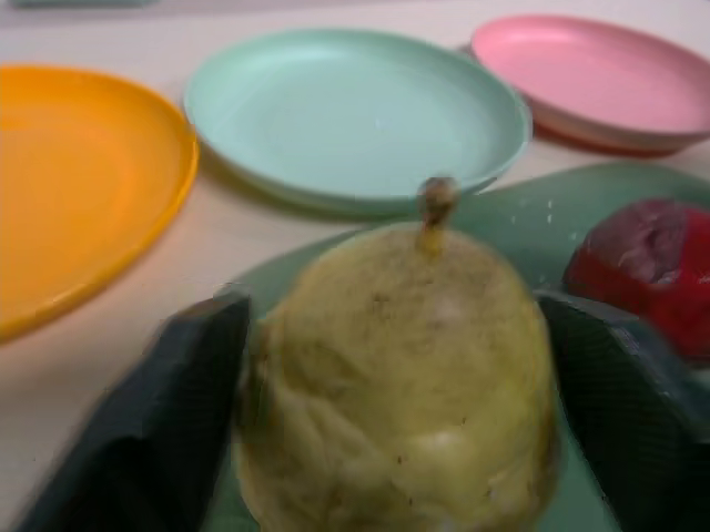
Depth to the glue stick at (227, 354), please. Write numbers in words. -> Not found.
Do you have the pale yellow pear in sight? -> Yes.
